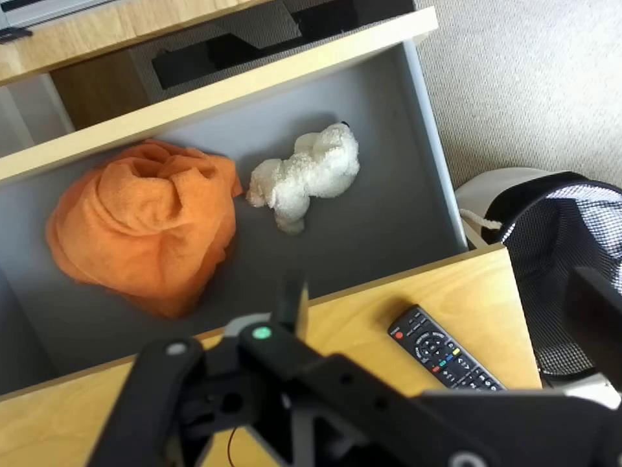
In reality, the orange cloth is 265 millimetres wide.
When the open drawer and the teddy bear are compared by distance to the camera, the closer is the open drawer.
